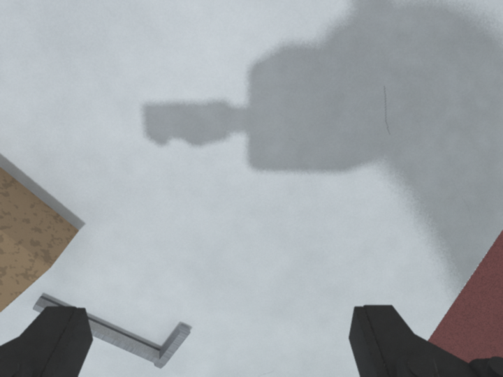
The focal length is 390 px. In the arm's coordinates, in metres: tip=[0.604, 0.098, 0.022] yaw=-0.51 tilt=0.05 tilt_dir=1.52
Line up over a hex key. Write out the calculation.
Hex key: at (128, 340)
Spot straight below the gripper: (237, 162)
Offset right in the image ≈ -0.064 m
Offset up in the image ≈ -0.108 m
Image right, in the arm's axes = (cos(yaw), sin(yaw)) = (cos(-0.51), sin(-0.51)) = (0.873, -0.488)
Image up, in the arm's axes = (-sin(yaw), cos(yaw)) = (0.488, 0.873)
Move = offset right × image right + offset up × image up = -0.064 × (0.873, -0.488) + (-0.108) × (0.488, 0.873) = (-0.109, -0.063) m
New position = tip + move = (0.604, 0.098) + (-0.109, -0.063) = (0.495, 0.035) m
Distance to move = √((-0.109)² + (-0.063)²) = 0.126 m
Lined up to begin with (within 0.02 m)? 0.126 ≥ 0.02, so no
